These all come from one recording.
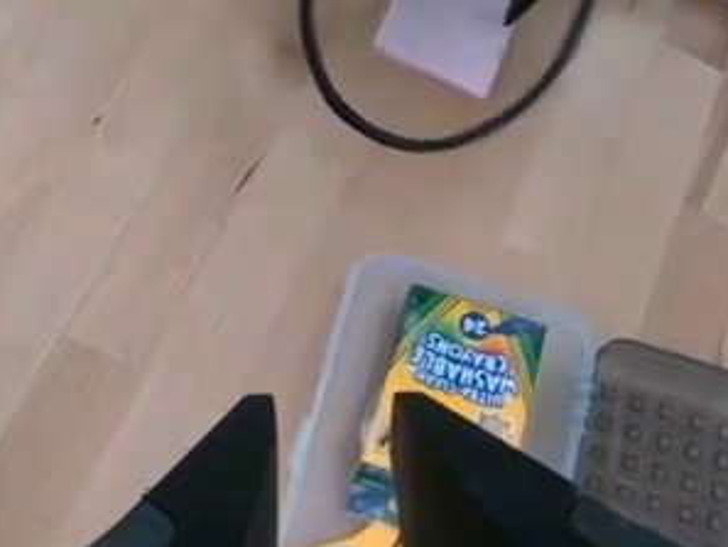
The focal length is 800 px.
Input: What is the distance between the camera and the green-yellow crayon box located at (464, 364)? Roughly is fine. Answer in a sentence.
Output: Relative to the camera, the green-yellow crayon box located at (464, 364) sits at a depth of 406 millimeters.
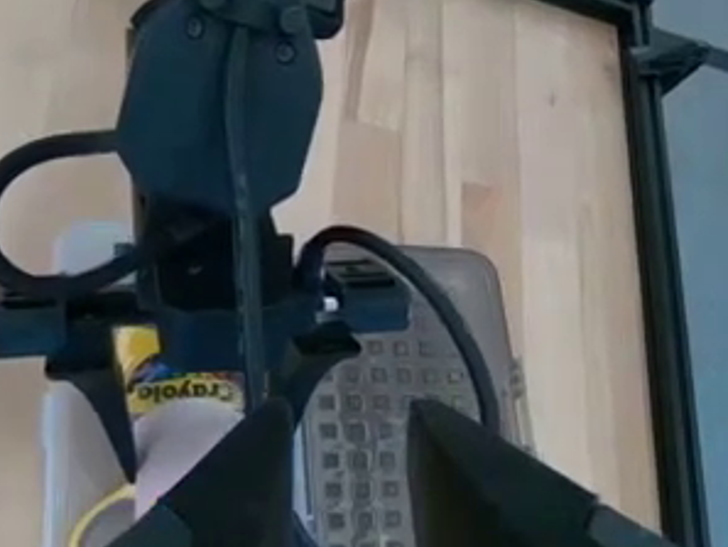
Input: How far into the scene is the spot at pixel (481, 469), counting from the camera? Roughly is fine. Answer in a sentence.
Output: From the lens, the spot at pixel (481, 469) is about 83 millimeters away.
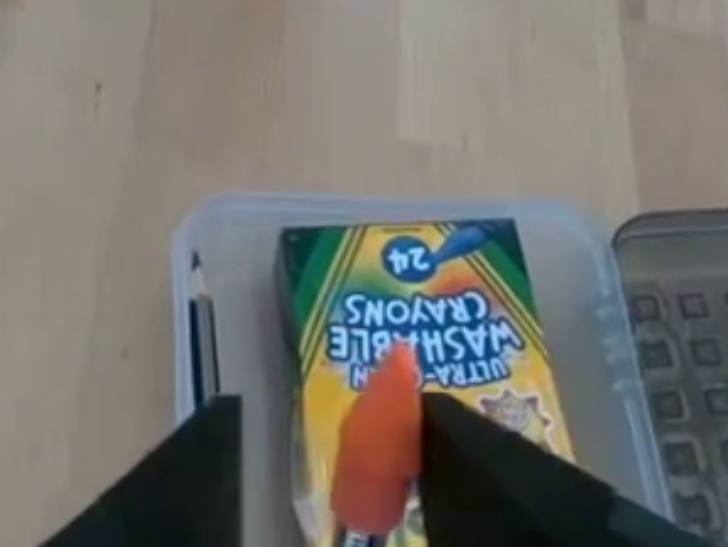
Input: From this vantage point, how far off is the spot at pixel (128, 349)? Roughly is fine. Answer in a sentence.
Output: The distance from the camera to the spot at pixel (128, 349) is 237 millimeters.
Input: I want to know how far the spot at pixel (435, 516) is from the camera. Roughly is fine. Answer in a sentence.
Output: The camera's distance to the spot at pixel (435, 516) comes out to 102 millimeters.
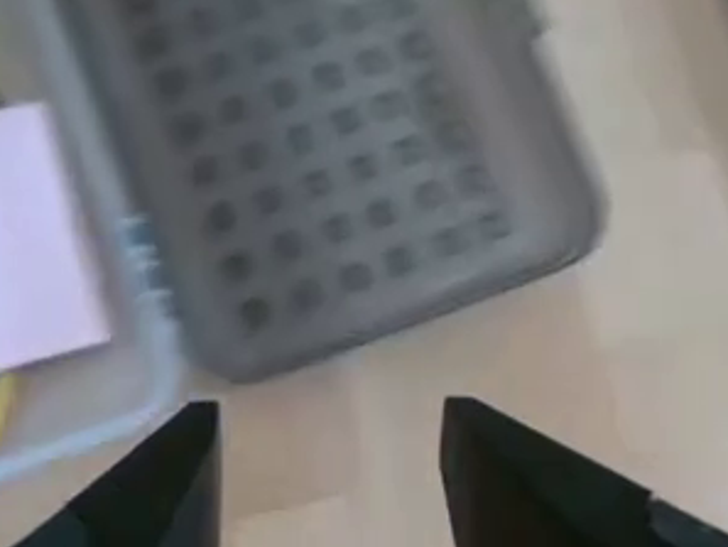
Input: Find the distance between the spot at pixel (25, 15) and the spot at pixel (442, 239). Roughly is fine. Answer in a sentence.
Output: The spot at pixel (442, 239) lies at a distance from the spot at pixel (25, 15) of about 166 millimeters.
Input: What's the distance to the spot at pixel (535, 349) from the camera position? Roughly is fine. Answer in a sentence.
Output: The camera is separated from the spot at pixel (535, 349) by 292 millimeters.
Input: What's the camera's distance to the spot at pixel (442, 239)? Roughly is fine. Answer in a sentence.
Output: The range from the camera to the spot at pixel (442, 239) is 289 millimeters.
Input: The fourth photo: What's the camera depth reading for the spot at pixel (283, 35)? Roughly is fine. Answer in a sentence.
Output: The distance between the lens and the spot at pixel (283, 35) is 291 millimeters.
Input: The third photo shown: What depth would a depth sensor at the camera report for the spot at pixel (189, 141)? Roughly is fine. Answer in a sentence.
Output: Seen from the camera, the spot at pixel (189, 141) lies at a depth of 272 millimeters.
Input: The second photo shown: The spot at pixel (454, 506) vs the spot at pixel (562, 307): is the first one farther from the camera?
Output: no
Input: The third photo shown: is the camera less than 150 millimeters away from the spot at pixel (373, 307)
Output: no
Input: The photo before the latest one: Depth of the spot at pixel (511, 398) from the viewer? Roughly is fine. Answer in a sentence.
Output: The spot at pixel (511, 398) sits 221 millimeters from the camera.
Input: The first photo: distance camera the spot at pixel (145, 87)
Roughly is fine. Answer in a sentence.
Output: The spot at pixel (145, 87) lies at roughly 450 millimeters from the camera.
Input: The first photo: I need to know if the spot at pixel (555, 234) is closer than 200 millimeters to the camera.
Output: no
